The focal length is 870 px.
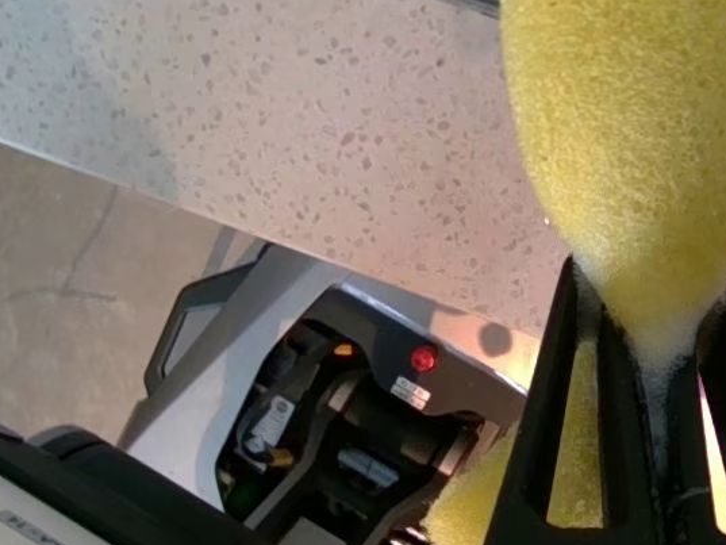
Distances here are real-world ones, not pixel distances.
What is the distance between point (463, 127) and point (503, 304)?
63mm

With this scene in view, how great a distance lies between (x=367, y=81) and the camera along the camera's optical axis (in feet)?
1.022

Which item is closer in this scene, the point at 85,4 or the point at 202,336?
the point at 85,4

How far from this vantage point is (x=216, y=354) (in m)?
1.119

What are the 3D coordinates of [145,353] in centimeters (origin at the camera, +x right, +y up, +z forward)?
(-33.4, -12.9, 147.5)

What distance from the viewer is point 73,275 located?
1.504 m

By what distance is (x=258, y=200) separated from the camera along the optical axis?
33.4 centimetres

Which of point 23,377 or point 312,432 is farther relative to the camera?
point 23,377

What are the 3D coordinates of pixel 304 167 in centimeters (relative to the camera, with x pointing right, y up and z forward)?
(-1.9, 3.8, 32.5)

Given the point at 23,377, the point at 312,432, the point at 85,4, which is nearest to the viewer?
the point at 85,4

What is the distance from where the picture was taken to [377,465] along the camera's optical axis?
1.070 meters

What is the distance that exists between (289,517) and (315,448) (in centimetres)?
8.4

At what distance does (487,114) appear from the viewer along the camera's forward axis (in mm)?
297

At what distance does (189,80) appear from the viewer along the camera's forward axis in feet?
1.104

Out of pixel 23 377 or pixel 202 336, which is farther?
pixel 23 377

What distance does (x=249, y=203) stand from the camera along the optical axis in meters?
0.336

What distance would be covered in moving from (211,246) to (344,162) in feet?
3.663

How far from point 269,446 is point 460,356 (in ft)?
0.927

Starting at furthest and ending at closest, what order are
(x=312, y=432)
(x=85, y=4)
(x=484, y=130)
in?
(x=312, y=432)
(x=85, y=4)
(x=484, y=130)

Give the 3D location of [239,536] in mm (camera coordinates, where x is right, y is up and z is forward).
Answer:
(-69, -153, 525)

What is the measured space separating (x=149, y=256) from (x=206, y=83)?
45.24 inches

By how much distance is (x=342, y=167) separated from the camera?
1.047 feet

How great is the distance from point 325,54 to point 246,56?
3.0cm
